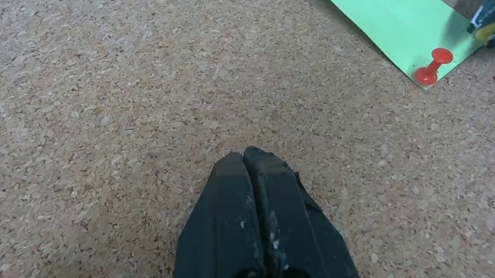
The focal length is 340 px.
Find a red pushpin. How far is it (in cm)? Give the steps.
Position in the image: (426, 74)
Opposite edges: (419, 83), (448, 50)
Size in pixels = √((448 - 419)² + (83 - 50)²) = 44 px
Physical size ≈ 1.5 cm
Depth = focal length · physical size / size in pixels = 340 · 1.5 / 44 = 11.6 cm
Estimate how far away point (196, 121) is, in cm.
11.5
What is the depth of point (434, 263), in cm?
9.5
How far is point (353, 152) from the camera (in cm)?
11.2
